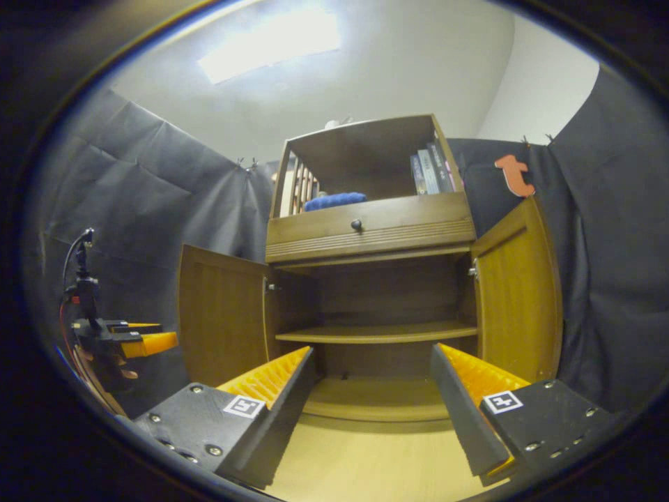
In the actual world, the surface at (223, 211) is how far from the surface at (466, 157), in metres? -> 1.320 m.
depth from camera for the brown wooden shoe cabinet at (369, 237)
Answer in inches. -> 21.7 in.
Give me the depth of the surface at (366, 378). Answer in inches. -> 30.1 in.
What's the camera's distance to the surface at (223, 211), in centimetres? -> 104.7 cm.
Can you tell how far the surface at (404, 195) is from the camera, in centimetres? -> 99.3 cm.
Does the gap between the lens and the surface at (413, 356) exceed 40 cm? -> Yes.
